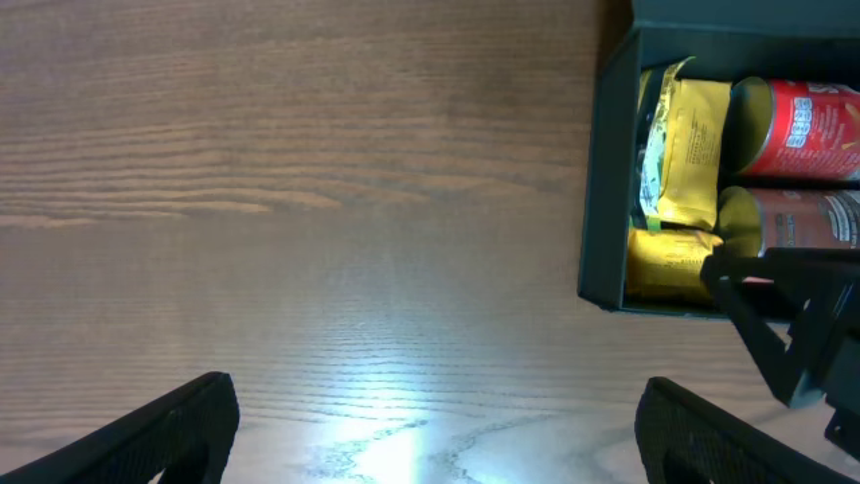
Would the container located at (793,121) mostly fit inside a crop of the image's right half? Yes
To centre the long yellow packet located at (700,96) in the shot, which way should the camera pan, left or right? Right
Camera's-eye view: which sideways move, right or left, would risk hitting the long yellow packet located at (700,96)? Right
